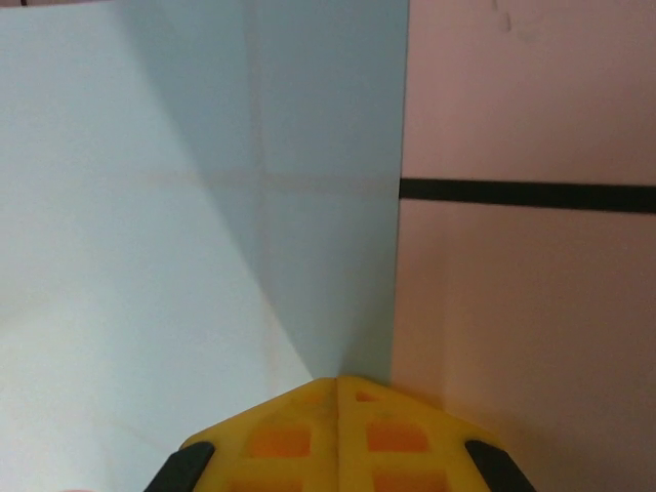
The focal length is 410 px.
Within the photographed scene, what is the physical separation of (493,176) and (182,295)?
0.093 meters

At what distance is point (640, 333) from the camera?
6.0 centimetres

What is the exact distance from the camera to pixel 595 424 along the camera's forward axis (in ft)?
0.216

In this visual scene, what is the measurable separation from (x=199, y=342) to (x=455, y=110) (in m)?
0.096

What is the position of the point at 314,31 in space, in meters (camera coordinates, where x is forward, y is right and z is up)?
(0.078, -0.003, 0.042)

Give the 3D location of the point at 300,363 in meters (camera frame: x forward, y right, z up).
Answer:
(0.100, -0.007, -0.028)

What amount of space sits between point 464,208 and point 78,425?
0.208 meters

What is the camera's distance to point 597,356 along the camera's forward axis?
6.4 centimetres

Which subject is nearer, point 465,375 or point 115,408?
point 465,375

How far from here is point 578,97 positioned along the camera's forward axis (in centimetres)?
5.7

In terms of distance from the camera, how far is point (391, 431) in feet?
0.235

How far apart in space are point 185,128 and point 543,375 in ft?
0.319

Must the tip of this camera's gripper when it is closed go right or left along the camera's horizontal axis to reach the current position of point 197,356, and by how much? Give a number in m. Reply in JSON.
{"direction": "left", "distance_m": 0.042}

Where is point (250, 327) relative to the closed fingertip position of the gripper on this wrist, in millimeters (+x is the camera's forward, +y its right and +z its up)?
(14, -22, 14)

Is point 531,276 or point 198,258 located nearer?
point 531,276

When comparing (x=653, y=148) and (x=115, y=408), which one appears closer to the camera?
(x=653, y=148)

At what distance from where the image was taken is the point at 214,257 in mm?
109

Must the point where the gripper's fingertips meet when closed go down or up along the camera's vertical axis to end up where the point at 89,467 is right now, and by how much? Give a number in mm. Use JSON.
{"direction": "down", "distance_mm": 72}

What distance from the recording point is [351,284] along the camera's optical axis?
8.6 cm

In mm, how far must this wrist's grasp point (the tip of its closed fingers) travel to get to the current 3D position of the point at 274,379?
21

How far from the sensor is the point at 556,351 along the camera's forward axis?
0.219ft

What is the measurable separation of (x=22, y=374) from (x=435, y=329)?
0.241 m

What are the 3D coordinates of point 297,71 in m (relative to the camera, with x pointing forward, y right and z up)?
(0.082, -0.006, 0.036)

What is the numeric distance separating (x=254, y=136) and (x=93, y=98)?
2.64 inches

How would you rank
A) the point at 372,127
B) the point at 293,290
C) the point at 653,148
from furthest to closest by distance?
the point at 293,290, the point at 372,127, the point at 653,148

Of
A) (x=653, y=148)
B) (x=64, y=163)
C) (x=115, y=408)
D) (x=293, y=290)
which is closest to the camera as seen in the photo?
(x=653, y=148)

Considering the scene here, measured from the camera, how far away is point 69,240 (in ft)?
0.503
